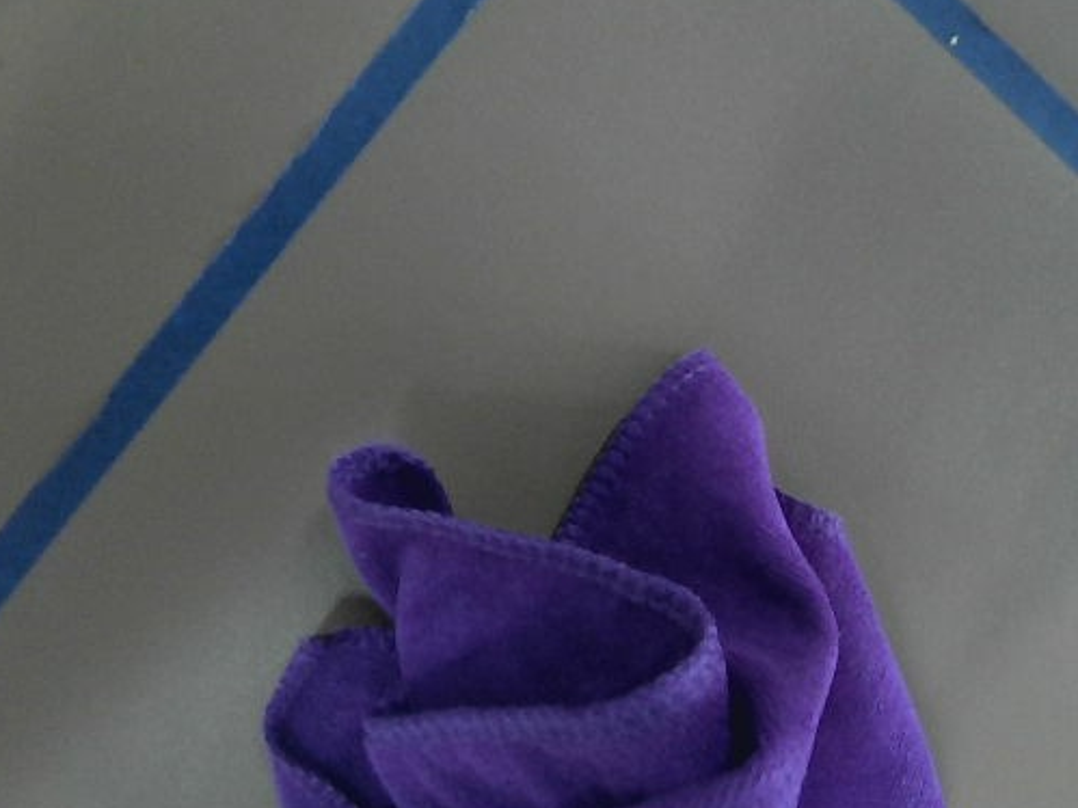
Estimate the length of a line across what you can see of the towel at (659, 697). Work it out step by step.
Physical span ≈ 13.7 cm
Edge pixels: (282, 805), (883, 634)
Span in pixels = √((883 - 282)² + (805 - 634)²) = 625 px
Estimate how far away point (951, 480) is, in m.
0.239
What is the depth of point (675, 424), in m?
0.216
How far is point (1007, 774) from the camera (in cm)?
25.3
